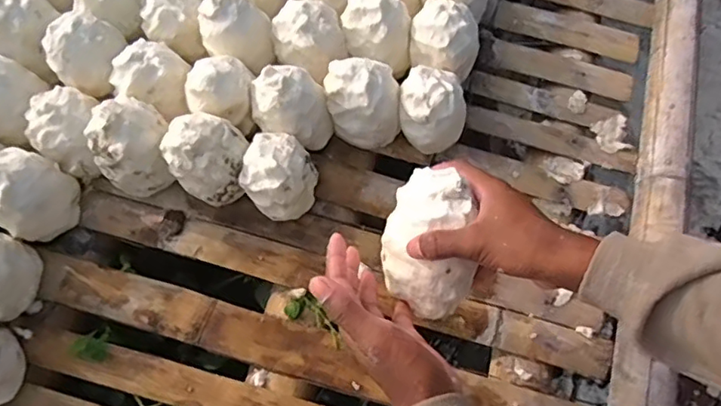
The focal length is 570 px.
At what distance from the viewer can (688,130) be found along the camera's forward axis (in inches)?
26.70

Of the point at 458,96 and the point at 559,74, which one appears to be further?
the point at 559,74

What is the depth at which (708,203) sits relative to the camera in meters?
1.24

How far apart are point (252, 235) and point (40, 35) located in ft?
1.09

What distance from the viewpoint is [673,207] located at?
25.32 inches

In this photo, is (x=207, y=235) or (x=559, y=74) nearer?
(x=207, y=235)

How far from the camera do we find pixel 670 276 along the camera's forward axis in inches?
15.22

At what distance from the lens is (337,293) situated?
394 millimetres

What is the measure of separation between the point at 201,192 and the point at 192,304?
0.414 feet

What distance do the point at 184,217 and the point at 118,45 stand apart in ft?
0.69

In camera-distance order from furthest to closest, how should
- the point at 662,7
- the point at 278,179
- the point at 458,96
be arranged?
the point at 662,7
the point at 458,96
the point at 278,179

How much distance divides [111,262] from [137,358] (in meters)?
0.12

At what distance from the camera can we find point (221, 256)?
66.5cm

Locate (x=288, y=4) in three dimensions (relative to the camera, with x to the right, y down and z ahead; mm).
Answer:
(-85, -234, 668)

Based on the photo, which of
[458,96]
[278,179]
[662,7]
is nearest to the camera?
[278,179]

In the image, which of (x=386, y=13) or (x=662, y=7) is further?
(x=662, y=7)

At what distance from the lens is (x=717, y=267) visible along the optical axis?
38.3 cm

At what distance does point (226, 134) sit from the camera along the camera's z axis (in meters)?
0.60

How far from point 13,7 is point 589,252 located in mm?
649

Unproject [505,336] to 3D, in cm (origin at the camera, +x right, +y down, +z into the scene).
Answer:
(16.5, 15.2, 65.9)

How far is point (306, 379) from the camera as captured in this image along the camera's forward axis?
63.2 centimetres

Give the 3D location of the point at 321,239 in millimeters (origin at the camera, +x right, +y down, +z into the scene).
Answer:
(-46, 43, 679)

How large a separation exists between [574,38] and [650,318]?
505 millimetres
